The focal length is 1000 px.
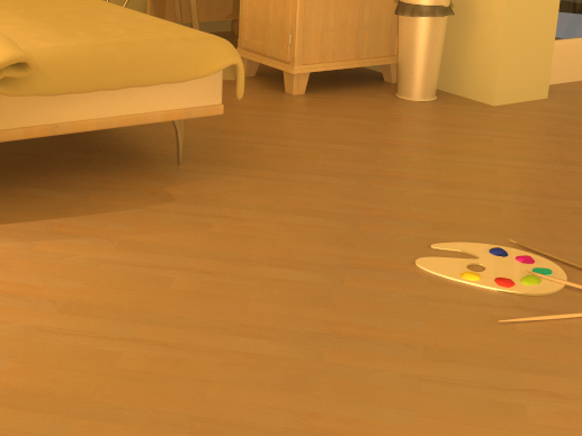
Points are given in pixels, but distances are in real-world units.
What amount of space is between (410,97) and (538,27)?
2.06 feet

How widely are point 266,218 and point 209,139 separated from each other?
81 centimetres

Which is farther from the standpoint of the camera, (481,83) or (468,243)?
(481,83)

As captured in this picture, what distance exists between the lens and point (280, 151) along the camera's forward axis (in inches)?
137

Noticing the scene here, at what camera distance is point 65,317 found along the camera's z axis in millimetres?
2185

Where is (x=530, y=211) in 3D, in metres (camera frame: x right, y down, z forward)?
(0.71, -0.02, 3.00)

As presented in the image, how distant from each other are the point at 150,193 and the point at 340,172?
66 centimetres

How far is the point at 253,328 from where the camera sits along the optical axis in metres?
2.18

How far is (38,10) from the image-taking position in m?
3.47

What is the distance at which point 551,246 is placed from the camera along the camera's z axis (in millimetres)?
2742

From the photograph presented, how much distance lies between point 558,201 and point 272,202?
0.89 meters

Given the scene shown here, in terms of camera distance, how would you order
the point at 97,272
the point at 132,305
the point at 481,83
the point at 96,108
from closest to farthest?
the point at 132,305, the point at 97,272, the point at 96,108, the point at 481,83

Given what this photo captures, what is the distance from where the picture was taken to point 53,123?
9.48 ft

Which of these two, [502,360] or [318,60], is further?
[318,60]

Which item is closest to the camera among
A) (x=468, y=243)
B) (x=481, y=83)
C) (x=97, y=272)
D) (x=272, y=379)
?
(x=272, y=379)

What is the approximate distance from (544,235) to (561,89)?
2.02 meters

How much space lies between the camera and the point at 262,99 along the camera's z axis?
4.18 m

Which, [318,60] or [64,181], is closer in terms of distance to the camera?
[64,181]

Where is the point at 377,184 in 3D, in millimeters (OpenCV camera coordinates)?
(274, -106, 3172)

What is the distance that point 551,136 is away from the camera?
3840mm

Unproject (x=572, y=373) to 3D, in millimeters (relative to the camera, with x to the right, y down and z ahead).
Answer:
(572, 316, 2073)

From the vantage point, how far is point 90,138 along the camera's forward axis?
138 inches

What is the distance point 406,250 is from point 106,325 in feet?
2.88
